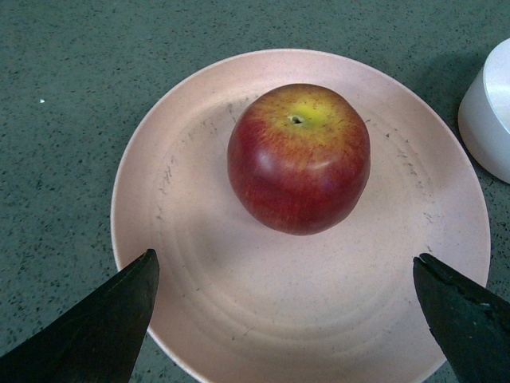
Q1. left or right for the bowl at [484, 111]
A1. right

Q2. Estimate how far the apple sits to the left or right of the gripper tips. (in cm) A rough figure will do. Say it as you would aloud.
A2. right one centimetre

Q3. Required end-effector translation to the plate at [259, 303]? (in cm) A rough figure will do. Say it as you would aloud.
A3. left one centimetre / down eight centimetres / forward five centimetres

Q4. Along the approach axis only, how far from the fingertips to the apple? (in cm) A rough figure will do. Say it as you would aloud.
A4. six centimetres

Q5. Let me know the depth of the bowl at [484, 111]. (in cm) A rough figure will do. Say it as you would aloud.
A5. twenty-one centimetres

